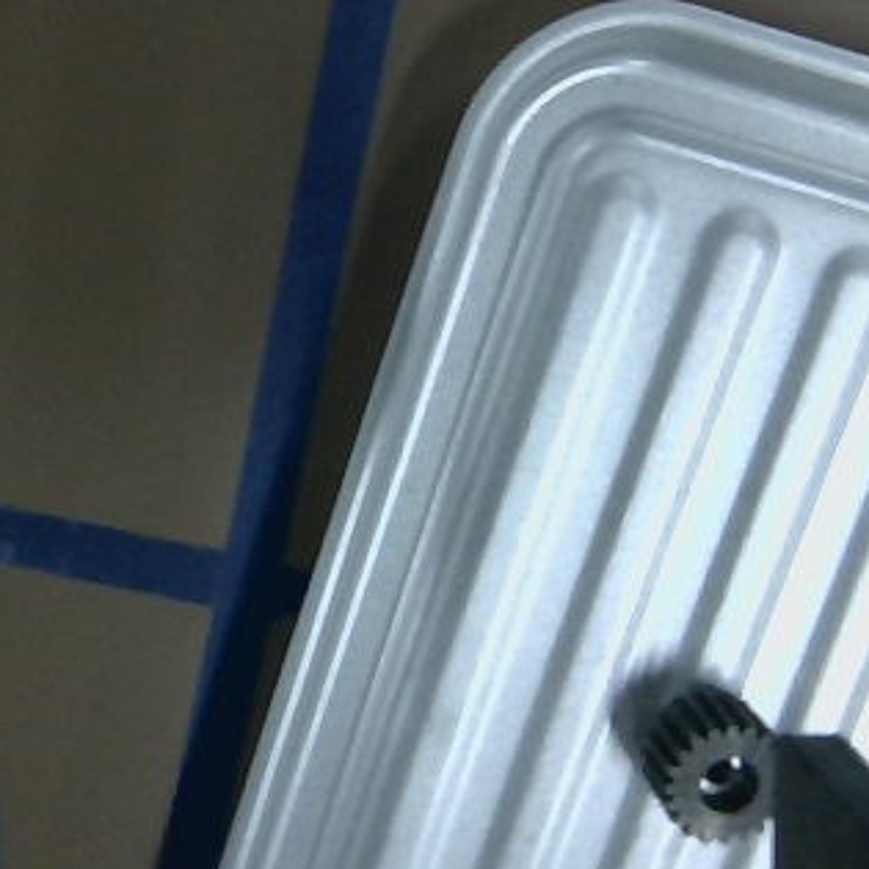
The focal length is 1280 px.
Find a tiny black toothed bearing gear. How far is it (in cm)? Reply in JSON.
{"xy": [707, 743], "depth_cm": 20.6}
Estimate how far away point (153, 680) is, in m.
0.221
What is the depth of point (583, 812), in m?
0.220
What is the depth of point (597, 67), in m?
0.201
